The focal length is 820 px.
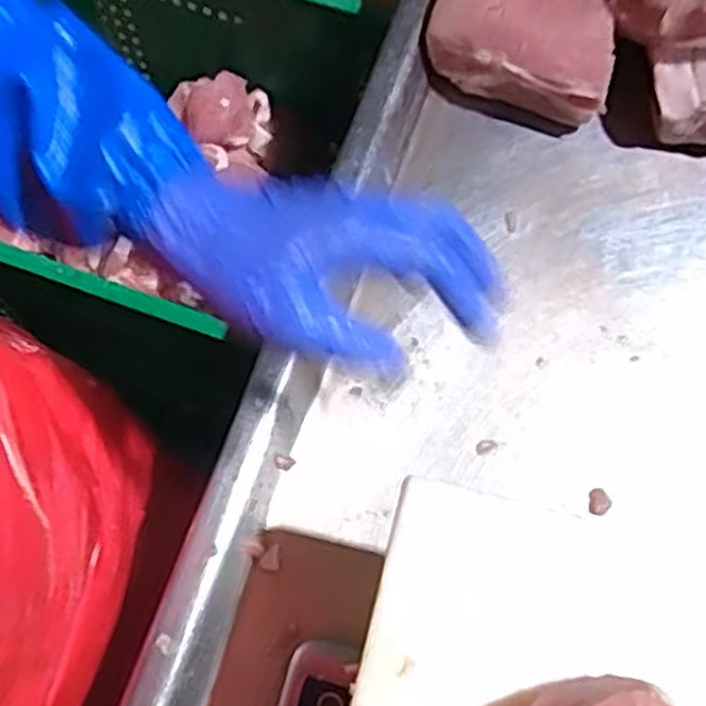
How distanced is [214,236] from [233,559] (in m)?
0.23

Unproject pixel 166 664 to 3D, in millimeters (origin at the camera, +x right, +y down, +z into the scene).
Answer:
(-111, 185, 472)

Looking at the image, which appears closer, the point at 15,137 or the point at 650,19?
the point at 15,137

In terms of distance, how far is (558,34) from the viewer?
582 millimetres

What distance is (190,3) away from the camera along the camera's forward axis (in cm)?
82.6

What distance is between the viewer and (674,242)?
1.982ft

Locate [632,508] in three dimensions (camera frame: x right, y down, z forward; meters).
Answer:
(0.179, 0.101, 0.529)

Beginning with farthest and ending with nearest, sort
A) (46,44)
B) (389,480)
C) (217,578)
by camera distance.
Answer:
(389,480) → (217,578) → (46,44)

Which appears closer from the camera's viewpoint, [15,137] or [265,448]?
[15,137]

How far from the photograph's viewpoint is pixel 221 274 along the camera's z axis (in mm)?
357

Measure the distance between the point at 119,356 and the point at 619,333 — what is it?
519mm

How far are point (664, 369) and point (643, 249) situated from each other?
92mm

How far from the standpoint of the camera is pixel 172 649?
47.4 centimetres

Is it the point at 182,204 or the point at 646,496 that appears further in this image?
the point at 646,496

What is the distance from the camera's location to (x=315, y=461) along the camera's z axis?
0.56 m

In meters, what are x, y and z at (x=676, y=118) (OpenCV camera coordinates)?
(0.226, -0.164, 0.595)

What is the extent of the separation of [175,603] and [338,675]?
0.11 meters

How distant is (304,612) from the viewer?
50.8 centimetres

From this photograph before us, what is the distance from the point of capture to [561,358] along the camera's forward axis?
1.887 feet

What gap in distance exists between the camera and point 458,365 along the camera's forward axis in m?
0.57

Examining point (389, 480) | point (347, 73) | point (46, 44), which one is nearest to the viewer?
point (46, 44)

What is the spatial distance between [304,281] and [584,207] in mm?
322

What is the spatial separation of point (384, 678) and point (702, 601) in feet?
0.76
